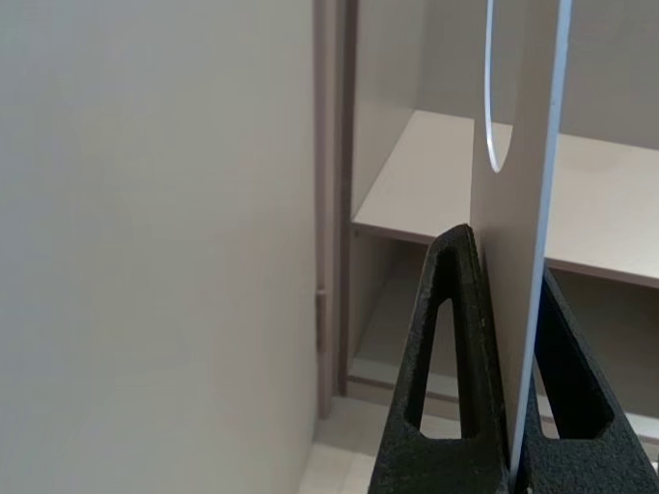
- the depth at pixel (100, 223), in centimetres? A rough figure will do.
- 43 centimetres.
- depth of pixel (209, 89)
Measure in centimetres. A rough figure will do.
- 54 centimetres.
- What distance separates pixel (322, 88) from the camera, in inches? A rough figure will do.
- 32 inches.
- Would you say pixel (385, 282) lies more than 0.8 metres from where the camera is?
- Yep.
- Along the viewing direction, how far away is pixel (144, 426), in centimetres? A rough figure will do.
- 51 centimetres.
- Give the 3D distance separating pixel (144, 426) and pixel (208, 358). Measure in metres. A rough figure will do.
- 0.12 metres.
